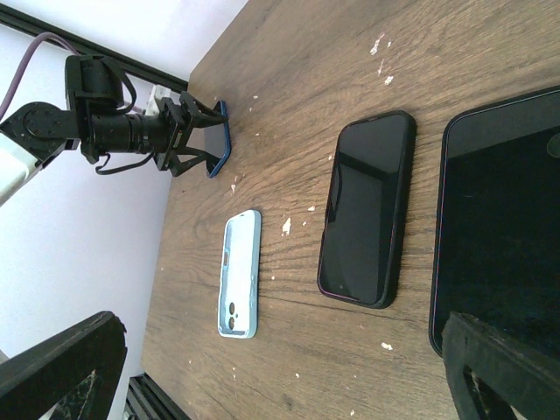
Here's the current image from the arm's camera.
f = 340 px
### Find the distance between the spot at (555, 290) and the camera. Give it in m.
0.157 m.

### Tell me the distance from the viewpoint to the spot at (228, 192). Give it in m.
0.517 m.

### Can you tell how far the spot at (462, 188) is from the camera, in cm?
20.4 cm.

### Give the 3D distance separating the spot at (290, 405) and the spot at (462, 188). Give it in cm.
24.0 cm.

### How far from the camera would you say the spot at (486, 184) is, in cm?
19.3 cm.

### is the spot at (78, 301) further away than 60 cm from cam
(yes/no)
Yes.

